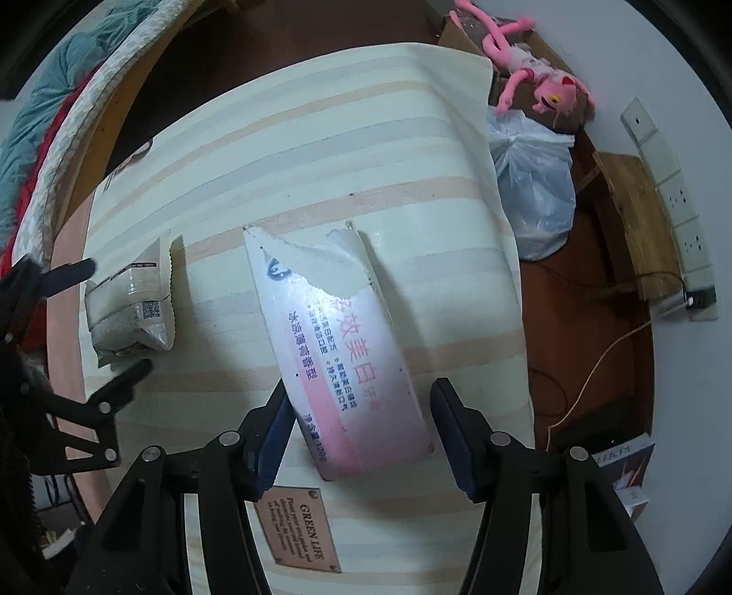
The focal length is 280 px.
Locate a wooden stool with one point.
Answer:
[636, 215]

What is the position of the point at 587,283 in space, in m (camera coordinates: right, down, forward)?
(0.513, -0.062, 0.502)

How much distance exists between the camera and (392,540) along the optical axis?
12.1cm

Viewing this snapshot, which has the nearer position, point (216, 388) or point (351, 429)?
point (351, 429)

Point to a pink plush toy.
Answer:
[526,60]

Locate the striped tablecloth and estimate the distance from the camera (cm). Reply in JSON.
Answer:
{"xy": [293, 151], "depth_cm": 15.0}

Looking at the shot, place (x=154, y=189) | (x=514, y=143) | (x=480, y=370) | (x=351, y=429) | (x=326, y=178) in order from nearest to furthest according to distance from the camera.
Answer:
1. (x=351, y=429)
2. (x=480, y=370)
3. (x=326, y=178)
4. (x=154, y=189)
5. (x=514, y=143)

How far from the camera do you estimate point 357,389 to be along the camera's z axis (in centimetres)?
8.9

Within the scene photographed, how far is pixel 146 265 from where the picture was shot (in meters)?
0.14

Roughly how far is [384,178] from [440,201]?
3.2 cm

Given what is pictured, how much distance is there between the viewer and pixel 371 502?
0.416 ft

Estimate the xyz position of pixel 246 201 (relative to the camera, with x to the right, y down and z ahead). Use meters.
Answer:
(-0.072, -0.066, 0.152)

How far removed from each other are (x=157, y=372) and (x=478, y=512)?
222mm

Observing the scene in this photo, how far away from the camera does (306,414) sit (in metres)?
0.09

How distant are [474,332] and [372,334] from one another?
5.9 cm

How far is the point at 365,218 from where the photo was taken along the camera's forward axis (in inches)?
5.51

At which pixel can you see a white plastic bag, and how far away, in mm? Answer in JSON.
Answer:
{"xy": [535, 192], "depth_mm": 448}

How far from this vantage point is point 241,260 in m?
0.15

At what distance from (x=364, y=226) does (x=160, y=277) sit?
0.13 meters

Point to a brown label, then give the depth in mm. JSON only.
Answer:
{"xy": [300, 527], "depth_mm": 129}

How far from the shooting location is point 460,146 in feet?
0.47
